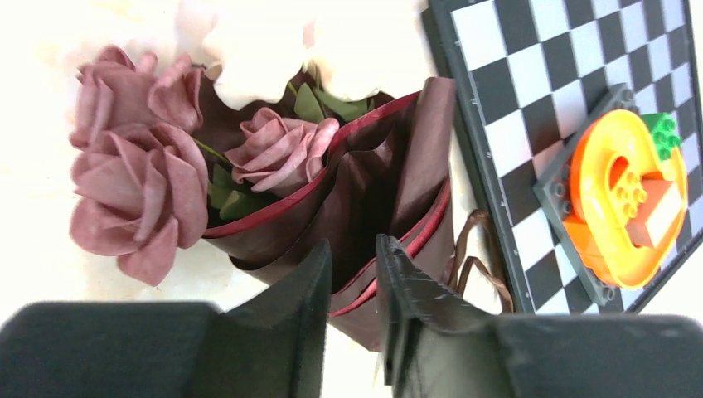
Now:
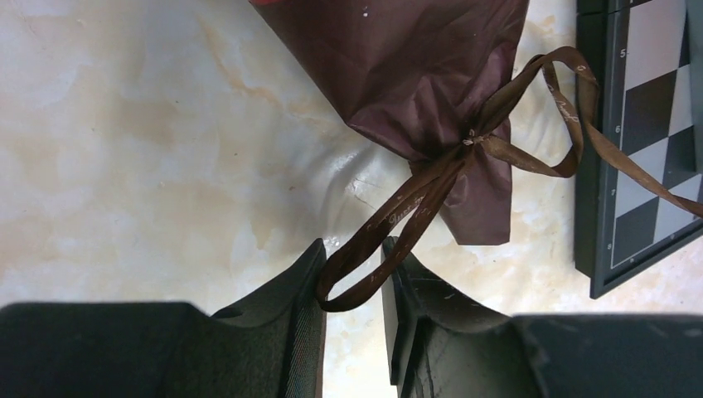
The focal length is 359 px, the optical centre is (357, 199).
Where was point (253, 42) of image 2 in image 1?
hidden
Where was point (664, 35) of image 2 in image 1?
[538, 234]
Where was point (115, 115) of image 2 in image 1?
hidden
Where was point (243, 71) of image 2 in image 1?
hidden
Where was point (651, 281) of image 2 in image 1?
hidden
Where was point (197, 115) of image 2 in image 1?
hidden
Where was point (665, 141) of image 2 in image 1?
[562, 290]
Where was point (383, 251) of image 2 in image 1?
moved
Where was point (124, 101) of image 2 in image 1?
hidden
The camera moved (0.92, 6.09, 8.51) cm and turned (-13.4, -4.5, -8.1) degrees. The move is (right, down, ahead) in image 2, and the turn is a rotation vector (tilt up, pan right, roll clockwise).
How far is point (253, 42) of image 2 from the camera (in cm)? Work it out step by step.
In image 1: hidden, so can't triangulate
Depth by eye ≈ 12.0 cm
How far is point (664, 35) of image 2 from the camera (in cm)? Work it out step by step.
In image 1: (538, 234)
Lens distortion: small
With the camera's turn undone = (538, 234) rotated by (13.4, 4.5, 8.1) degrees = (573, 178)
Disparity in y = 178 − 35 = 143 px
Pixels from centre = 178 − 199 = -21 px
Depth = (focal length × move down − pixels from centre × move ahead) / disparity = (359 × 6.09 − (-21) × 8.51) / 143 = (2186.31 − (-178.71)) / 143 = 2365.02 / 143 = 16.5 cm
